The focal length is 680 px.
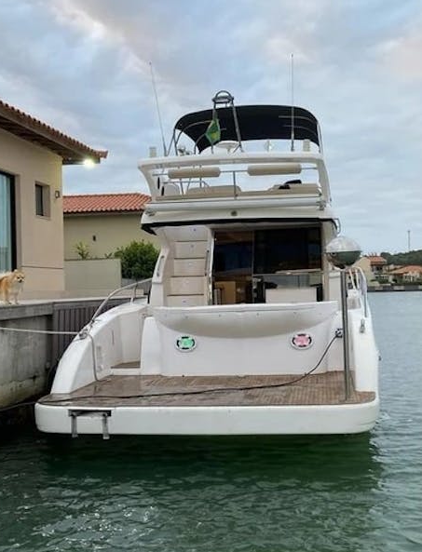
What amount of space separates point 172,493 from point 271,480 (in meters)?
0.91

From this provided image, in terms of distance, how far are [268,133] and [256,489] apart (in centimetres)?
556

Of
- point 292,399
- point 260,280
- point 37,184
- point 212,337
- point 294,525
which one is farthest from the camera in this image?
point 37,184

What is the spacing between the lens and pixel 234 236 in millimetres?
9783

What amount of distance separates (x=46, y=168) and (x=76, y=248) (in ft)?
39.3

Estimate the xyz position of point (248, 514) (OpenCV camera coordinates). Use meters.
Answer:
(0.29, 1.87, 5.38)

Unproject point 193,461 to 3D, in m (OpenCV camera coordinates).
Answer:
(-0.18, 1.84, 6.82)

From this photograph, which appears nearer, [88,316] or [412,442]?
[412,442]

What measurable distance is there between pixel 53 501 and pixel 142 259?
64.4ft

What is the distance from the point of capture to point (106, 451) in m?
7.33

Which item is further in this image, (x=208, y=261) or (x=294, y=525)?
(x=208, y=261)

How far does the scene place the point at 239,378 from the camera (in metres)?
7.54

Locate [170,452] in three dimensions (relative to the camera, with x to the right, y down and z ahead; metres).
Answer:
(-0.41, 1.83, 7.11)

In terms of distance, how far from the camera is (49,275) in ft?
53.9

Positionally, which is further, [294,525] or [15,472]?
[15,472]

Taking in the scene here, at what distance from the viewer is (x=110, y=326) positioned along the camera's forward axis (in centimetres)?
830

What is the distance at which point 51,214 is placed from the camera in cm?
1662

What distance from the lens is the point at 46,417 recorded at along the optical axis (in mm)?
6312

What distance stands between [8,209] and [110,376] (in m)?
7.87

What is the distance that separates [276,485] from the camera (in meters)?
6.04

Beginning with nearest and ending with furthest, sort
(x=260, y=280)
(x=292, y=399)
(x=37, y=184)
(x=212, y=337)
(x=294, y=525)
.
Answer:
1. (x=294, y=525)
2. (x=292, y=399)
3. (x=212, y=337)
4. (x=260, y=280)
5. (x=37, y=184)

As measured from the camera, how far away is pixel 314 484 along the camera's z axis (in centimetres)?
606

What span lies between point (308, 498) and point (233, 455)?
1.35m
